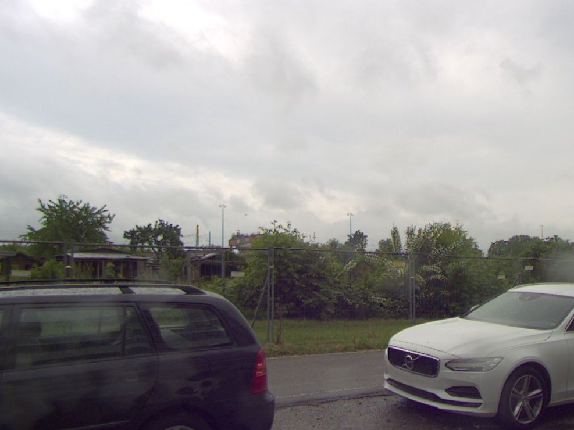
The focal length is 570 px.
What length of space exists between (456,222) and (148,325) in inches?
821

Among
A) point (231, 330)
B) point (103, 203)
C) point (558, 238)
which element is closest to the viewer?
point (231, 330)

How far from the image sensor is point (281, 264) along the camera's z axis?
18.6 meters

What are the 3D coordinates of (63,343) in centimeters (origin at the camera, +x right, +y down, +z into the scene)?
(-202, 113, 533)

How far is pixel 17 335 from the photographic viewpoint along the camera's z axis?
4.11 metres

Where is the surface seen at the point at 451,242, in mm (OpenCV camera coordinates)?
(6372, 1004, 21679)

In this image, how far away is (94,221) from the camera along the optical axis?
71.3 metres

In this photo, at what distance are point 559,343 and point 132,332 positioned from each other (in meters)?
4.48

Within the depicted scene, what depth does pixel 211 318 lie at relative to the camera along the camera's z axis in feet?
14.9

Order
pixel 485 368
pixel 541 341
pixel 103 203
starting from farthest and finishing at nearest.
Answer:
pixel 103 203 → pixel 541 341 → pixel 485 368

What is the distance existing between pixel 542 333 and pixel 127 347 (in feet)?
14.3

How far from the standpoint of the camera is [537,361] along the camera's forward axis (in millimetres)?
5793

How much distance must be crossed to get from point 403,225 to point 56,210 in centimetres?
5536

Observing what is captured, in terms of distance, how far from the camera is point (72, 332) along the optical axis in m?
5.33

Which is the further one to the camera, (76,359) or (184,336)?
(76,359)

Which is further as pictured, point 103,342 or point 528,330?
point 528,330

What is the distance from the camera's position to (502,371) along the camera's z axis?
5.58 metres

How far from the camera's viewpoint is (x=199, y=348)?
170 inches

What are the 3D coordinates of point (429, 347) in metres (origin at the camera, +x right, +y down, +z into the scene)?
(1.51, 1.35, 5.88)

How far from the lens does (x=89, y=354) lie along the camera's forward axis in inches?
212

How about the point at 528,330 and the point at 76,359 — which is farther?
the point at 528,330

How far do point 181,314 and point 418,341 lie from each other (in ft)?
8.35

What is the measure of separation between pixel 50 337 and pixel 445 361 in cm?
383
